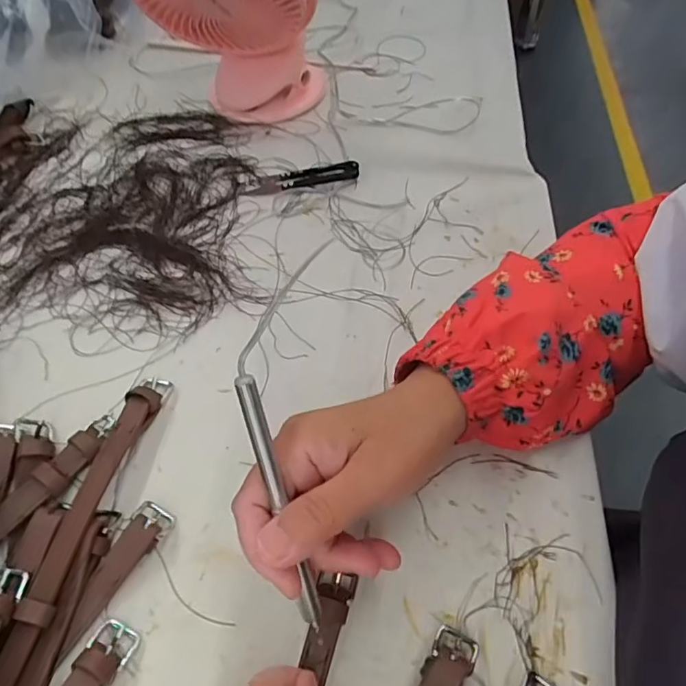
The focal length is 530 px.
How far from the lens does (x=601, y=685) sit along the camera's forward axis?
0.27m

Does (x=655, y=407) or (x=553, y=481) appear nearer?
(x=553, y=481)

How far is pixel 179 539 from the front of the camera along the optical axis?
30.4 cm

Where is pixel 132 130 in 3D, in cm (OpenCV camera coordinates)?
(-18.8, -18.9, 47.6)

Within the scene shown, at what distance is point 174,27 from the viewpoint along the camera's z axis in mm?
441

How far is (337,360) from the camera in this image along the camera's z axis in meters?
0.37

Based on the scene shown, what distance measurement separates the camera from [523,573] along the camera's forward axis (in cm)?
29.5

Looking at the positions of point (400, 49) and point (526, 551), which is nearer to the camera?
point (526, 551)

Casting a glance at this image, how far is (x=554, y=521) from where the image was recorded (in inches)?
12.28

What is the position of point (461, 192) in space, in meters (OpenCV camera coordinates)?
(0.102, -0.130, 0.462)

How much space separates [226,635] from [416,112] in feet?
1.50

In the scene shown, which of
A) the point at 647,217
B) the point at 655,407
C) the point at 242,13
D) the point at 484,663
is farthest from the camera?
the point at 655,407

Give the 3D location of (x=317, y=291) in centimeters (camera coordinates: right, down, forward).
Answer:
(-1.9, -3.8, 40.1)

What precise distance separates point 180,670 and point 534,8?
1.87m

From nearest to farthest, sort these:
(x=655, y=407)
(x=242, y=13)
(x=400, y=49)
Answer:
(x=242, y=13)
(x=655, y=407)
(x=400, y=49)

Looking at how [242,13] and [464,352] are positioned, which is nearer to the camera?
[464,352]

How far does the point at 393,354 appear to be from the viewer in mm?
376

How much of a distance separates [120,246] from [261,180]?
131mm

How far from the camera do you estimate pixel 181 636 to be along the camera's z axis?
279 mm

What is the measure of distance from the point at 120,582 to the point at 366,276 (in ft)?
0.84

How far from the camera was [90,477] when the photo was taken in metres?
0.30

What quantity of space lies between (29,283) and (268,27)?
0.903 ft

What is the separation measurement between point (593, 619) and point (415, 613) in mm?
95
